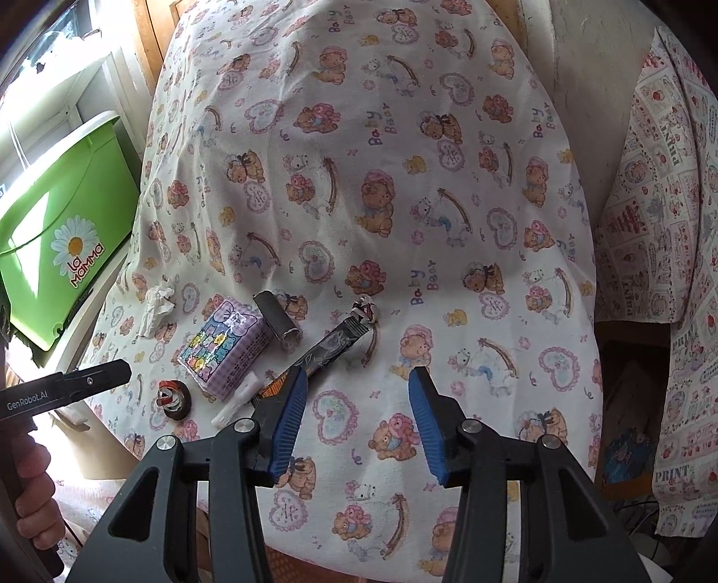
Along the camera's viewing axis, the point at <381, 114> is 6.9 in out.
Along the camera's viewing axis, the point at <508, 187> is 8.1 in out.
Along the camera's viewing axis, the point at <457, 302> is 8.3 in out.
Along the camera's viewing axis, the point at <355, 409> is 6.7 in out.
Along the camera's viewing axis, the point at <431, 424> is 3.3 in out.
